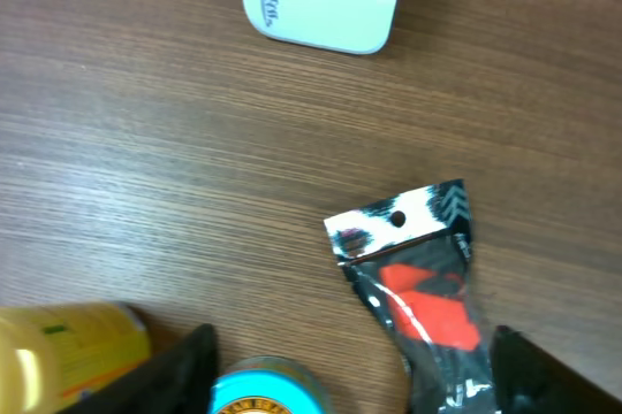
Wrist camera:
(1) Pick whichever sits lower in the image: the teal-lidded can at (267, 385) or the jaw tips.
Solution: the teal-lidded can at (267, 385)
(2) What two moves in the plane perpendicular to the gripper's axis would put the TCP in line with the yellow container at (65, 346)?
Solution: 107 mm left and 33 mm down
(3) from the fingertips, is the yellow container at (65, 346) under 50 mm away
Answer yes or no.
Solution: no
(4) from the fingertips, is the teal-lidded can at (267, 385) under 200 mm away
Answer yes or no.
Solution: yes
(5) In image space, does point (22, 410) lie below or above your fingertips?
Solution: below
